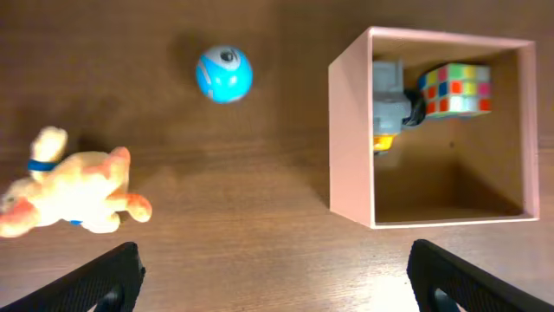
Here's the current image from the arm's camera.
Q1. If this photo were flipped horizontally, which side would the plush be on, left or right?
A1. Right

Q2. To wedge a folded napkin into the gap between the coloured puzzle cube at (454, 86) and the blue ball, which side of the coloured puzzle cube at (454, 86) should it go against, from the camera's view: right or left?
A2. Left

Q3. To bring the plush into the middle of the view after focusing on the blue ball, should I tell the operator to pan left or right?
A3. Left

Q4. Once the picture is rotated 180 degrees, which would have the larger top-origin y pixel value, the blue ball or the plush?
A4. The blue ball

Q5. Moving your eyes downward from the top of the picture, which do you hit first: the blue ball or the plush?
A5. The blue ball

